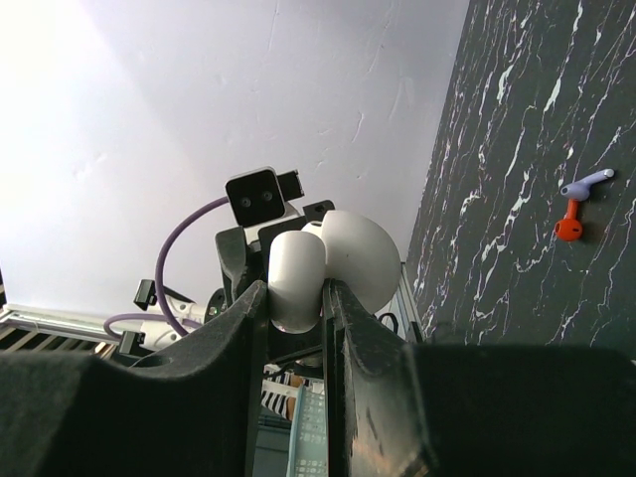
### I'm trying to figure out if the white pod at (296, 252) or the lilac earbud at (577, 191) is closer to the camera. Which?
white pod

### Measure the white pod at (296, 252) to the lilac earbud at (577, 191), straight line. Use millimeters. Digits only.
221

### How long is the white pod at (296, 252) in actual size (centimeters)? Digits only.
3.6

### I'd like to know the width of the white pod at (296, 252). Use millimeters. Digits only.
19

